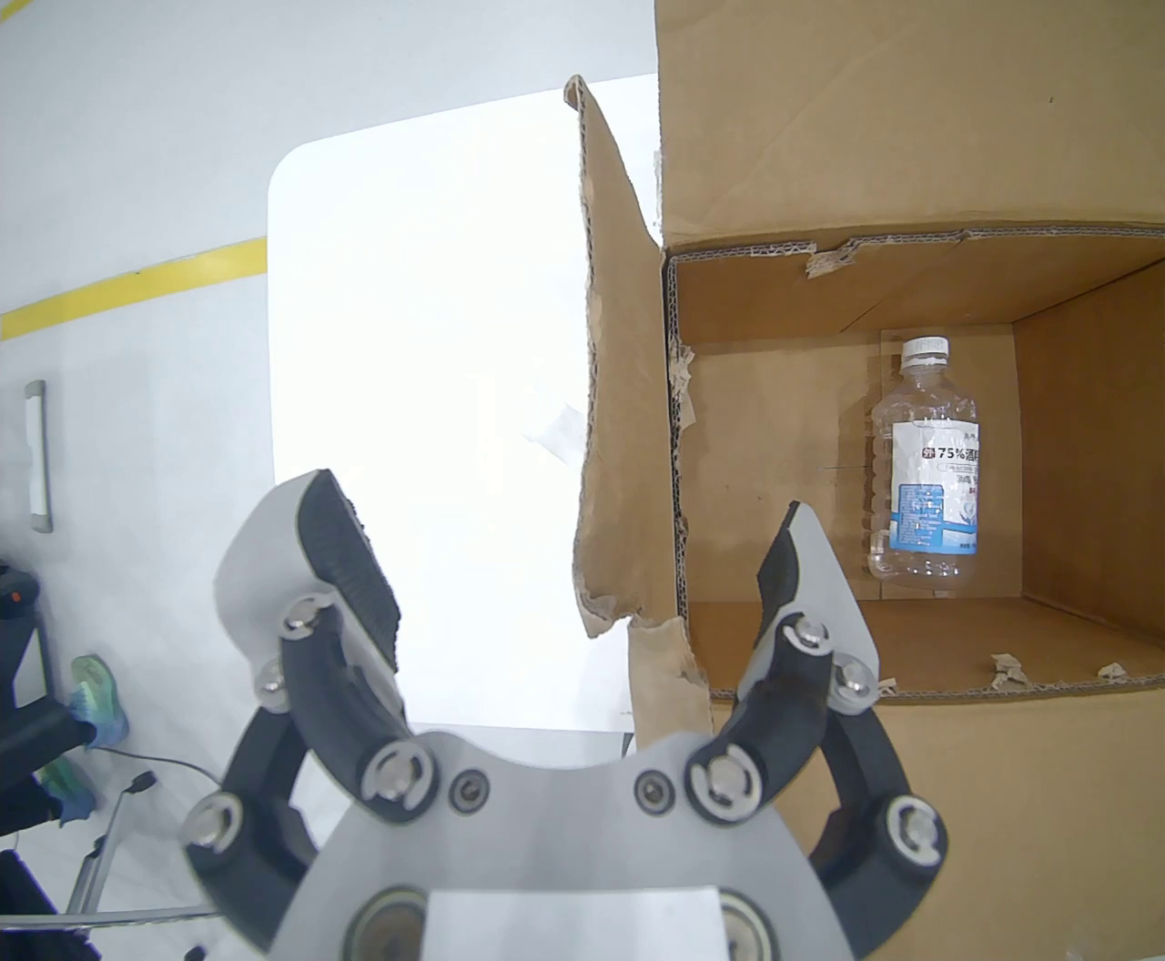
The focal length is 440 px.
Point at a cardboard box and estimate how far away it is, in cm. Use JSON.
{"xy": [876, 175], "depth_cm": 19.4}
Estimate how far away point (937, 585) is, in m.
0.31
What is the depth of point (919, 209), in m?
0.20
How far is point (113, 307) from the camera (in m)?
1.19
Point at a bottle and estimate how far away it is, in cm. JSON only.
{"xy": [924, 511], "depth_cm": 29.1}
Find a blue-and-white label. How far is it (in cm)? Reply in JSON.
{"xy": [936, 455], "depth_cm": 29.0}
